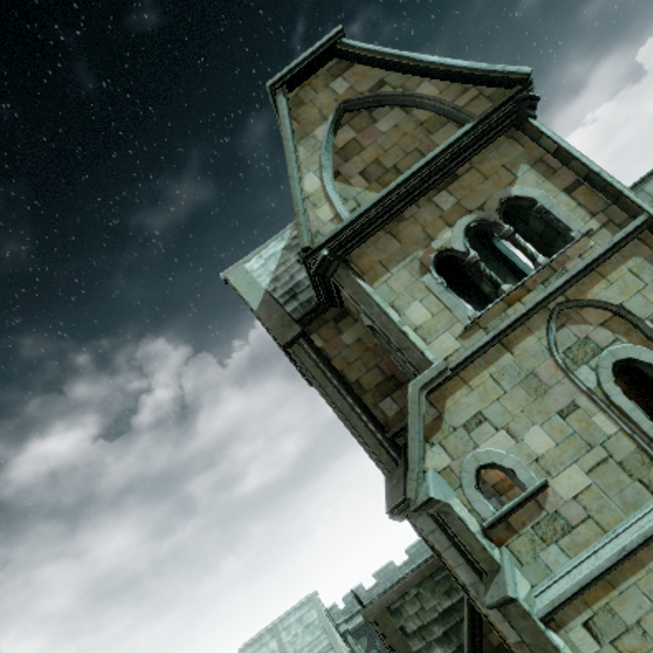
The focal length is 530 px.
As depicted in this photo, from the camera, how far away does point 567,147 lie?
43.0 ft

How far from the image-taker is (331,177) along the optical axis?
1375cm

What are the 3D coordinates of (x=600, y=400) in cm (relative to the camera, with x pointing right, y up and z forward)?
(543, -154, 1115)

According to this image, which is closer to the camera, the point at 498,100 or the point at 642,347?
the point at 642,347

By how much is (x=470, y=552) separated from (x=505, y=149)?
9268 millimetres

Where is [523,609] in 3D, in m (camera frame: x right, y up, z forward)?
(3.54, -5.15, 9.60)

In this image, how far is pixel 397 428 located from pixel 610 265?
5931 mm

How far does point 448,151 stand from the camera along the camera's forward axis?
13290mm

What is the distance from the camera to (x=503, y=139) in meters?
13.7

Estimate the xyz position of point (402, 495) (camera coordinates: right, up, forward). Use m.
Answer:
(1.77, -4.01, 12.42)

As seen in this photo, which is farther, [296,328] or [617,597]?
[296,328]

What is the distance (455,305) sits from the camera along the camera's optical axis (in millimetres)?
12292

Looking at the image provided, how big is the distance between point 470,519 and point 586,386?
11.8 feet

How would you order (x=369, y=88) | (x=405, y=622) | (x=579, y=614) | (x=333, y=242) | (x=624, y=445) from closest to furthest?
(x=579, y=614) → (x=624, y=445) → (x=333, y=242) → (x=369, y=88) → (x=405, y=622)

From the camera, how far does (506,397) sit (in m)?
11.4

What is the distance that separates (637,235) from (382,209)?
5394 mm

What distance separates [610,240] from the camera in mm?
12173

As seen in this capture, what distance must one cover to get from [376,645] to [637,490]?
147ft

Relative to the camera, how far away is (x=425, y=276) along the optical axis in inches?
498

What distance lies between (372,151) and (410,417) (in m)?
6.96

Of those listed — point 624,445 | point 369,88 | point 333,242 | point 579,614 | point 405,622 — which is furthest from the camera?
point 405,622

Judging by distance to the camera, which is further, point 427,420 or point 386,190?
point 386,190

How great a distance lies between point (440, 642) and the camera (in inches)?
756
